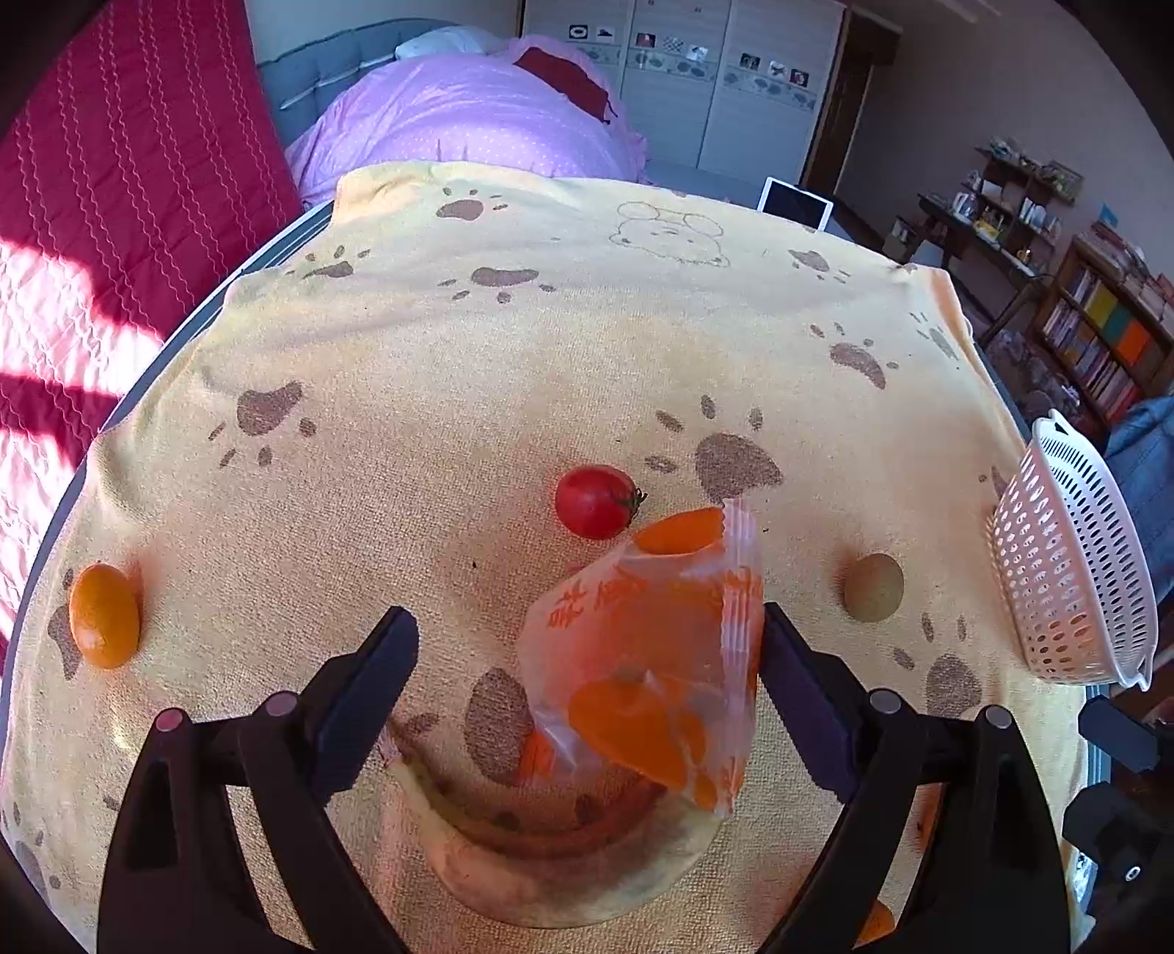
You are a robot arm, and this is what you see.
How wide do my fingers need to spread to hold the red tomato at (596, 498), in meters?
Best guess: 0.030 m.

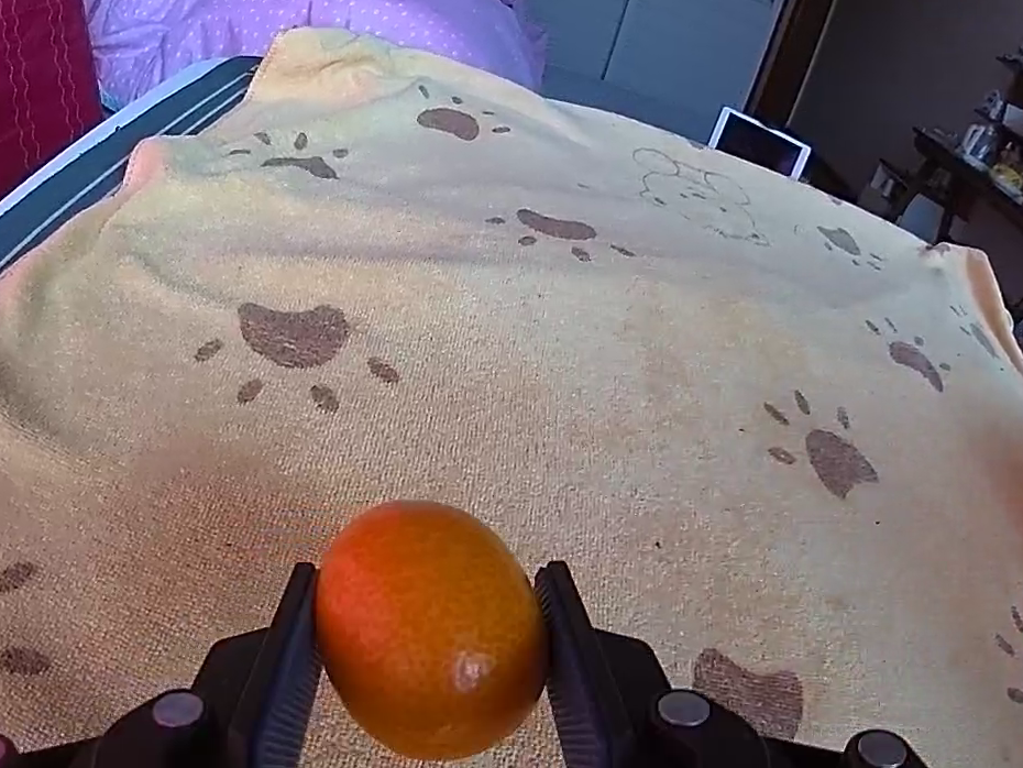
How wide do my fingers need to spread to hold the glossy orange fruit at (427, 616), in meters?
Best guess: 0.035 m.

